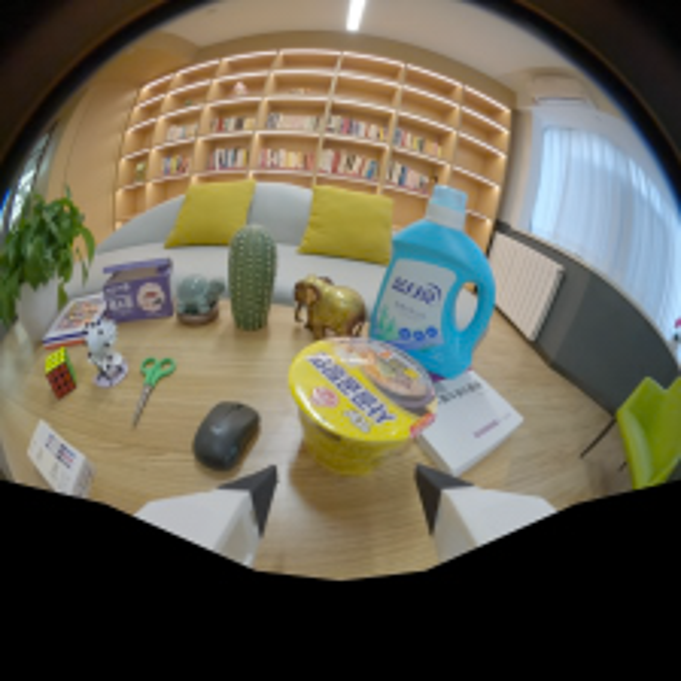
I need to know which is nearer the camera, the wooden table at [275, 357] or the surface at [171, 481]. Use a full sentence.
Measured from the camera, the closer of the wooden table at [275, 357] and the surface at [171, 481] is the surface at [171, 481].
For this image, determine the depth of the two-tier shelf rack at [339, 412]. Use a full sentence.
I can't tell, because I don't see any two-tier shelf rack.
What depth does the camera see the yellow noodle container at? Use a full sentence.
In camera coordinates, the yellow noodle container has a depth of 8.8 inches.
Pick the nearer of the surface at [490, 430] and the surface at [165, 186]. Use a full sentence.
Of the two, the surface at [490, 430] and the surface at [165, 186], the one nearest the camera is the surface at [490, 430].
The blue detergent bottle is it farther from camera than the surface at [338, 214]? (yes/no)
No
